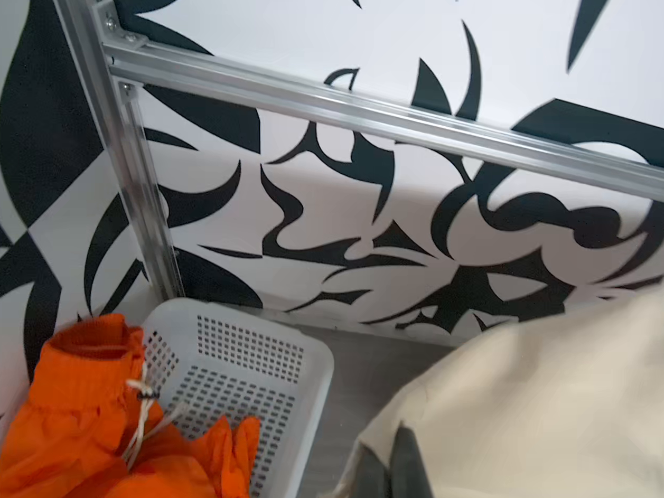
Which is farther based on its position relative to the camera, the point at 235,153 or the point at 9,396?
the point at 235,153

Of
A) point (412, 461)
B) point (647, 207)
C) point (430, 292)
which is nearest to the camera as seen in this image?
point (412, 461)

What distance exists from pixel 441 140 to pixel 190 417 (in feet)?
1.660

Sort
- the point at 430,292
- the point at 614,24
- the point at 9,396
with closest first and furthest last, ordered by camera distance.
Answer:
the point at 614,24 < the point at 9,396 < the point at 430,292

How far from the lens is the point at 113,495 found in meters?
0.386

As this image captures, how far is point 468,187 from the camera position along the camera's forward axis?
0.488 m

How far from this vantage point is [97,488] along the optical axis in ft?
1.312

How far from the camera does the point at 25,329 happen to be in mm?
402

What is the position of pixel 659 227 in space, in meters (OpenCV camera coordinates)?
(0.511, -0.032, 0.482)

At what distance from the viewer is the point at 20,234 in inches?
14.87

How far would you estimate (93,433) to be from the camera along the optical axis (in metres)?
0.417

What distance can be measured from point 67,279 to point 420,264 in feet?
1.555

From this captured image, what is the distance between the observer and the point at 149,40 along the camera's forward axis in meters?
0.417

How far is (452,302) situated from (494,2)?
1.522 feet

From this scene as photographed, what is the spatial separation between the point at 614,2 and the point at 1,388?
0.692 metres

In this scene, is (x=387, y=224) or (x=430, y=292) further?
(x=430, y=292)

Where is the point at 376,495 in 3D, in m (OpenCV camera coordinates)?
(0.009, 0.045, 0.068)

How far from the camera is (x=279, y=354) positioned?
1.813ft

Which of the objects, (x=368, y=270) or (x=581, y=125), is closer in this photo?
(x=581, y=125)

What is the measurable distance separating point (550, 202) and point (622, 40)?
20.7 cm

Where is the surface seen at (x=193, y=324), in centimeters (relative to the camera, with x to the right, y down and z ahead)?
(-20.3, 10.7, 57.3)

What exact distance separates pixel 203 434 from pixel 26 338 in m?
0.221

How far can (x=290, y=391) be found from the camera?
0.579m
